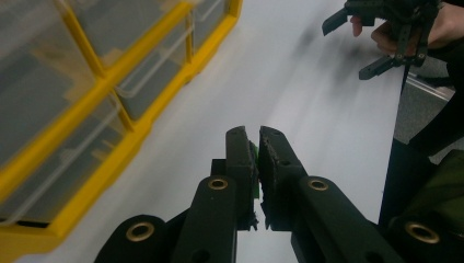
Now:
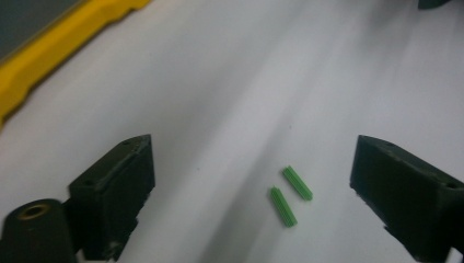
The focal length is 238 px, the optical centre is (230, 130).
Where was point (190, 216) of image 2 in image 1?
hidden
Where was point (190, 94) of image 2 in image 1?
[236, 126]
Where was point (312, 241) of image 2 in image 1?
hidden
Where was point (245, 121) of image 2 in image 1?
hidden
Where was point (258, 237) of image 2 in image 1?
hidden
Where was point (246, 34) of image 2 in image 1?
[263, 87]
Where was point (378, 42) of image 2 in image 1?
[340, 91]
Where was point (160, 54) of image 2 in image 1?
[215, 101]
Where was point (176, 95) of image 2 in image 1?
[228, 127]
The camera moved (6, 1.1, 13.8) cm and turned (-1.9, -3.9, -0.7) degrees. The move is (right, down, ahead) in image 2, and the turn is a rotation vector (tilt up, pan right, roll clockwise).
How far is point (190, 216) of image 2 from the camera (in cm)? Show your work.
Same point in image 1: hidden, so can't triangulate
Depth: about 14.5 cm
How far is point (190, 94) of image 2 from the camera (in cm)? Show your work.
Same point in image 1: (236, 126)
Lens distortion: small
With the camera's turn undone = (236, 126) rotated by (1.9, 3.9, 0.7) degrees = (252, 118)
Shift in x = 252 - 190 = 62 px
Pixels from centre = 252 - 230 = 22 px
Depth = (focal length * move right - pixels from centre * move ahead) / shift = (238 * 6 - 22 * 13.8) / 62 = (1428 - 303.6) / 62 = 1124.4 / 62 = 18.1 cm
